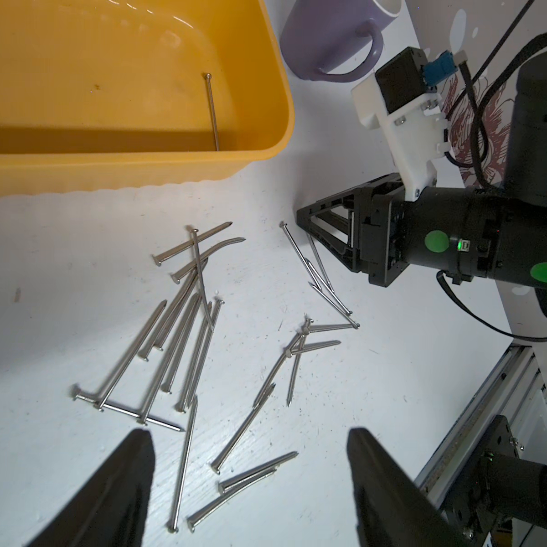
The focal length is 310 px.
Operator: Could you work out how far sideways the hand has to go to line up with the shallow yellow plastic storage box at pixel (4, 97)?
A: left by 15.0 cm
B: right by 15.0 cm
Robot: A
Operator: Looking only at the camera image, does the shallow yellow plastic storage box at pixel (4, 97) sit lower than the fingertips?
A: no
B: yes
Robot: A
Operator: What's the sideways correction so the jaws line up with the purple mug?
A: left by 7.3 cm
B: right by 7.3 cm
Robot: B
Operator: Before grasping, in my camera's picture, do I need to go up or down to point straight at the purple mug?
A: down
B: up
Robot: B
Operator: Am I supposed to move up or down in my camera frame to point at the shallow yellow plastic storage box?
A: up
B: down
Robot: A
